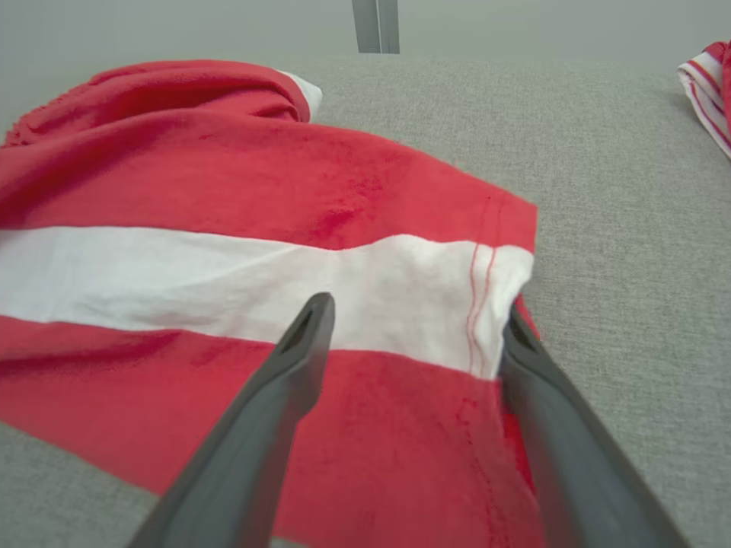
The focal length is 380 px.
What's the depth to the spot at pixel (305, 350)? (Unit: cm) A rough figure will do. 9
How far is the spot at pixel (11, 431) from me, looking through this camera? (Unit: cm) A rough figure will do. 15
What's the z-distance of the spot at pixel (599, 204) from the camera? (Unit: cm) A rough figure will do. 18
